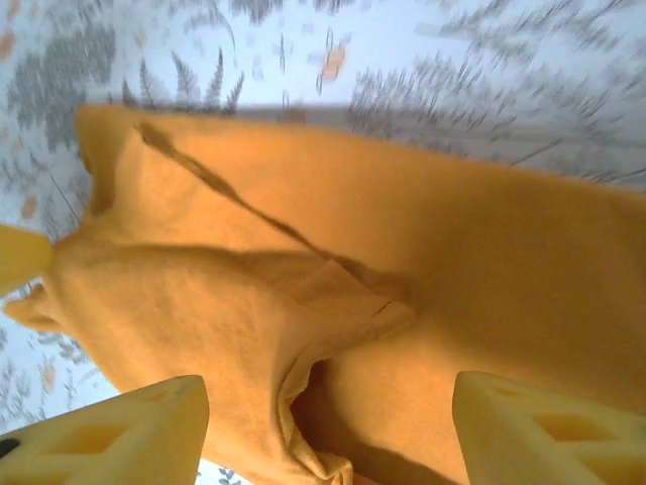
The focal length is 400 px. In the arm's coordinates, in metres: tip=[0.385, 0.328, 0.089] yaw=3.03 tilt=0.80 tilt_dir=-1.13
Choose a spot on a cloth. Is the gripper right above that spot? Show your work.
Cloth: pixel (359, 270)
Going straight down, the gripper lands at: (398, 371)
Offset right in the image: about -0.012 m
Offset up in the image: about 0.036 m
Image right, in the arm's axes = (cos(yaw), sin(yaw)) = (cos(3.03), sin(3.03)) = (-0.994, 0.111)
Image up, in the arm's axes = (-sin(yaw), cos(yaw)) = (-0.111, -0.994)
Move = offset right * image right + offset up * image up = -0.012 * (-0.994, 0.111) + 0.036 * (-0.111, -0.994) = (0.008, -0.037) m
Target = tip + move = (0.385, 0.328) + (0.008, -0.037) = (0.393, 0.291) m
Distance to move = sqrt(0.008^2 + (-0.037)^2) = 0.038 m
Lined up (within 0.02 m)? 0.038 >= 0.02, so no
